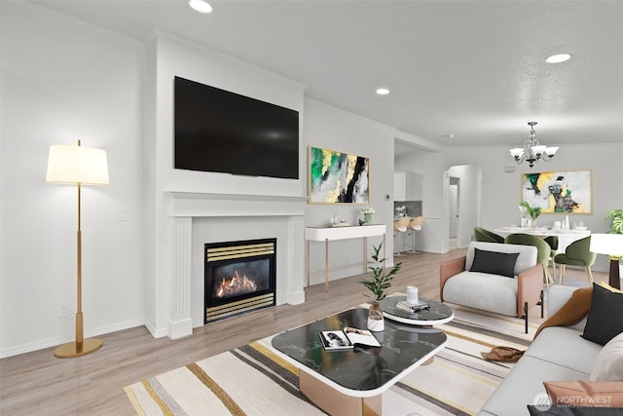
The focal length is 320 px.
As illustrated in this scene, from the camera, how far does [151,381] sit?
7.38 ft

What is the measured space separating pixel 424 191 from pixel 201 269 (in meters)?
6.87

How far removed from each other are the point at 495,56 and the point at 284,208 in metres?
2.75

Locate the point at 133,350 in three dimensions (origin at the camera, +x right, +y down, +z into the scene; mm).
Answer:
(-1504, 1203, 2734)

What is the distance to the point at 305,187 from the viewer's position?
4.82 m

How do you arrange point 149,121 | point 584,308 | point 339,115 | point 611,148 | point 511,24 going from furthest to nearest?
point 611,148 > point 339,115 > point 149,121 > point 511,24 > point 584,308

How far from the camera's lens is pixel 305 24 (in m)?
2.80

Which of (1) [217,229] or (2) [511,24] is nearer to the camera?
(2) [511,24]

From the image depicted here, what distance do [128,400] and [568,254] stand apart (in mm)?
5992

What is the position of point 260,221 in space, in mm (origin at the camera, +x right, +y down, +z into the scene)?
(-608, 162, 3844)

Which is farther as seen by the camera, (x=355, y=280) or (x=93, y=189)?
(x=355, y=280)

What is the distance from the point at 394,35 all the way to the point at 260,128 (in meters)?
1.69

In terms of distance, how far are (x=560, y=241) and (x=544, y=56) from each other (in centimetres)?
410

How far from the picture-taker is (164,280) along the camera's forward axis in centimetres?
303

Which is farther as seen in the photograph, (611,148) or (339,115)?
(611,148)

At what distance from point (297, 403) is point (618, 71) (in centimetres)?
454

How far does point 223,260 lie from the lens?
11.5 ft

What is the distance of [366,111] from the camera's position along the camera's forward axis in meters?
5.38

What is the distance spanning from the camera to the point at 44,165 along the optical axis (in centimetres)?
275

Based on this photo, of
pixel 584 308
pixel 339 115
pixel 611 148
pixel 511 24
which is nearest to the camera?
pixel 584 308

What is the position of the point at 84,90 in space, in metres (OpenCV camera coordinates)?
(-2.07, -1.07, 2.94)

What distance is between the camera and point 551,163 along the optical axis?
7242mm

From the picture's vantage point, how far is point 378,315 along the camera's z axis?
227 cm
